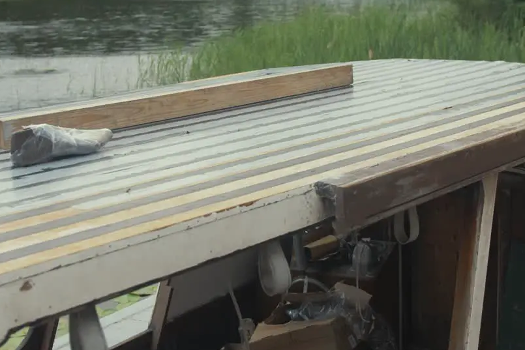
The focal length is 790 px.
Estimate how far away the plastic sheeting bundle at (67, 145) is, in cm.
230.7
